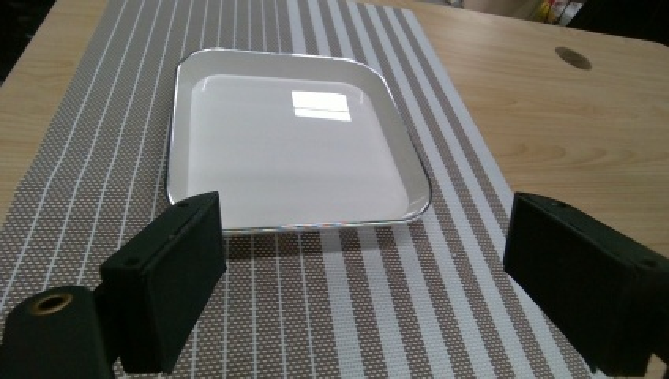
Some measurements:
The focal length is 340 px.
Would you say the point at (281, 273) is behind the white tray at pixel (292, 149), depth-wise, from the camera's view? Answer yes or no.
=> no
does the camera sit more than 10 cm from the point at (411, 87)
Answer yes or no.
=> yes
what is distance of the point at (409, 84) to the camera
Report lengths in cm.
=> The point at (409, 84) sits about 30.7 cm away.
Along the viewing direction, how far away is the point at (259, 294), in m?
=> The point at (259, 294) sits about 0.167 m away.
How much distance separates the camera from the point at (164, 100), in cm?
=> Depth: 22.8 cm.
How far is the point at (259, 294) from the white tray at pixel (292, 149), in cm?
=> It comes to 9.9 cm.
